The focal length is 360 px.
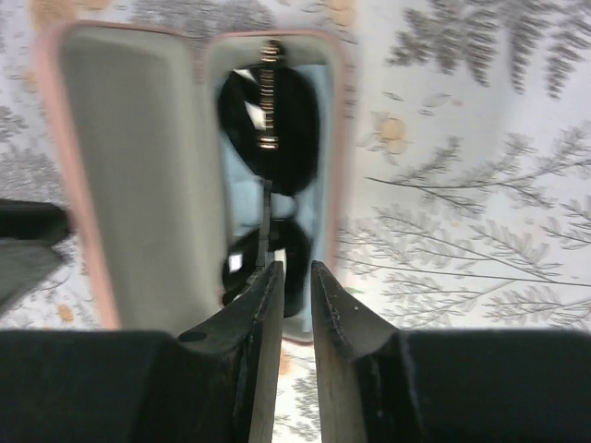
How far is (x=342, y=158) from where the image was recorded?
17.8cm

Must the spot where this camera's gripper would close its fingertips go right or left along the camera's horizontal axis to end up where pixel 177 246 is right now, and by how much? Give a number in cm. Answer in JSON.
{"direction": "left", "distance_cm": 6.5}

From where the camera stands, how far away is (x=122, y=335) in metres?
0.03

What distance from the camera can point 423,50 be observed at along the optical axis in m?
0.15

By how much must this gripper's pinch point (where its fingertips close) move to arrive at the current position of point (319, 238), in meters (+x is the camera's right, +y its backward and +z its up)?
(0.013, -0.050, 0.012)

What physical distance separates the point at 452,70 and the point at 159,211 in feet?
0.48

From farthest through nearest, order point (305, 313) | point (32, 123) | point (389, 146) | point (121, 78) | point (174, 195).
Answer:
1. point (32, 123)
2. point (305, 313)
3. point (174, 195)
4. point (389, 146)
5. point (121, 78)

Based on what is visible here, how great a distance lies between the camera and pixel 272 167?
0.18m

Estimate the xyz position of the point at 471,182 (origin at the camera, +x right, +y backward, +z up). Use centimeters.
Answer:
(7.6, -15.9, 1.9)

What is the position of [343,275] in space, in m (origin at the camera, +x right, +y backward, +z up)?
(0.025, -0.201, -0.028)

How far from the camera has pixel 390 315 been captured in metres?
0.20

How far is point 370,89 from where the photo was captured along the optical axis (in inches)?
6.34

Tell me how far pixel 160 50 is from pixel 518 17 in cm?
14.4

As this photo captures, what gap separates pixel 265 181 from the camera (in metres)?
0.18

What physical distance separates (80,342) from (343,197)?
16.0 centimetres

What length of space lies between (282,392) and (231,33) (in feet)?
0.75

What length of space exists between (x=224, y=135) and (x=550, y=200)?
0.497ft

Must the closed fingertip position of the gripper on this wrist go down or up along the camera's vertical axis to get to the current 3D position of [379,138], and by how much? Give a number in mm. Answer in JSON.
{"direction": "up", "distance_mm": 59}

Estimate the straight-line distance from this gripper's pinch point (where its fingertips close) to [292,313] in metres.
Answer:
0.07

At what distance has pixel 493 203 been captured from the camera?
0.16m

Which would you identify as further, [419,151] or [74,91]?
[419,151]

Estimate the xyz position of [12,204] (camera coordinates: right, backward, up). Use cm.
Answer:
(-11.6, -14.4, 0.8)

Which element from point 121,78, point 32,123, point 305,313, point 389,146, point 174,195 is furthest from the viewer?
point 32,123

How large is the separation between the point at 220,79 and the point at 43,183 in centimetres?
18.4

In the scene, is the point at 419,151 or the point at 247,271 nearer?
the point at 419,151

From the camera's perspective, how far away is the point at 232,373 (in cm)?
4.6

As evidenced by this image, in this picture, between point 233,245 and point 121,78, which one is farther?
point 233,245
